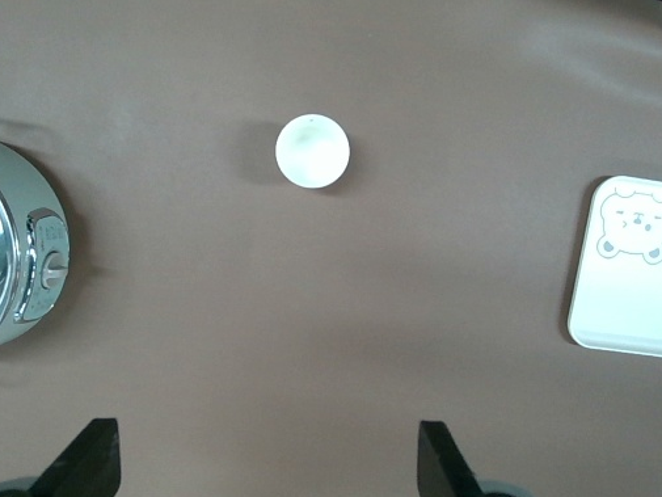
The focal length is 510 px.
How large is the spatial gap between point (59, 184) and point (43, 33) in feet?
0.578

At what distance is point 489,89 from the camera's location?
636 millimetres

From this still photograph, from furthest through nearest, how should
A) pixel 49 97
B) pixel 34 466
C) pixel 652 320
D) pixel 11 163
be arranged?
pixel 652 320 > pixel 34 466 > pixel 49 97 > pixel 11 163

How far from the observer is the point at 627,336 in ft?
2.229

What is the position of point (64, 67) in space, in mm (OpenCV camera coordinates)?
(-315, -214, 582)

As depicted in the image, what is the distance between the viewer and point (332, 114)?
61.9 cm

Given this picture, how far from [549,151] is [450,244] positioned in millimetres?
169

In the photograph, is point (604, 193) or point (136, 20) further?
point (604, 193)

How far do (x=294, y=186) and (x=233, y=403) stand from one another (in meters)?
0.284

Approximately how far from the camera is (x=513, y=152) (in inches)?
25.42

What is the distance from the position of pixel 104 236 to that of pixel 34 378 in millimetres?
202

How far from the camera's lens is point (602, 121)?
0.653 metres

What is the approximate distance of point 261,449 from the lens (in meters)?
0.648

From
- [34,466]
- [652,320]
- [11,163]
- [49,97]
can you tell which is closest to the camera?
[11,163]

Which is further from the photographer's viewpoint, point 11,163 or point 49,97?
point 49,97

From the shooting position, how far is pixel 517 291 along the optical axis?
2.176 ft

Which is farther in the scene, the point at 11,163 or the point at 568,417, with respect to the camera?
the point at 568,417

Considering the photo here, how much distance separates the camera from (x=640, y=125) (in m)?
0.659

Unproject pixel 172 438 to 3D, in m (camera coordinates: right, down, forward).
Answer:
(-0.204, 0.244, 0.636)

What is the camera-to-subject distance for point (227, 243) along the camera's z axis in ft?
2.035

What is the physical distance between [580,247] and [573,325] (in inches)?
3.99

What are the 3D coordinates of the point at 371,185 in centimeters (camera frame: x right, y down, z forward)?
(4.9, -7.7, 63.2)

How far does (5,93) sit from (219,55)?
25.7 cm
